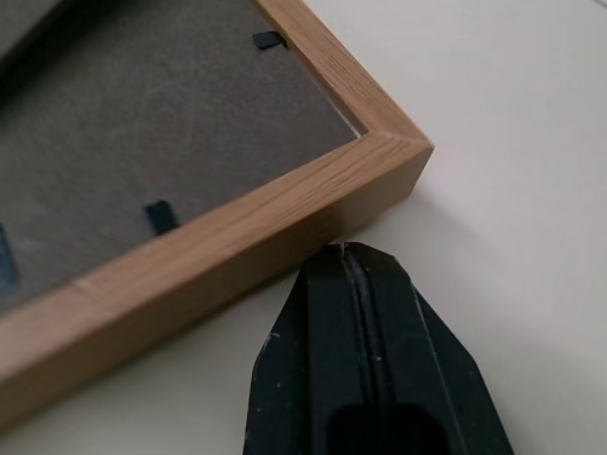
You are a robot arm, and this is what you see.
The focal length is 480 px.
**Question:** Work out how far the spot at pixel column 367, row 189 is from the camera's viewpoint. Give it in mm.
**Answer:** 87 mm

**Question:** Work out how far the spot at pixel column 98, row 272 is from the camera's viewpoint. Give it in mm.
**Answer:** 74 mm

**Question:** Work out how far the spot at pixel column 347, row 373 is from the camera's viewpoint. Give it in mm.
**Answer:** 60 mm

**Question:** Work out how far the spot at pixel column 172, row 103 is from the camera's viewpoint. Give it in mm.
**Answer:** 99 mm

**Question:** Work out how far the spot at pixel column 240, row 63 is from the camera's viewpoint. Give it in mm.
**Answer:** 104 mm

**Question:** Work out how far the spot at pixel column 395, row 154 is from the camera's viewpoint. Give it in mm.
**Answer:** 88 mm

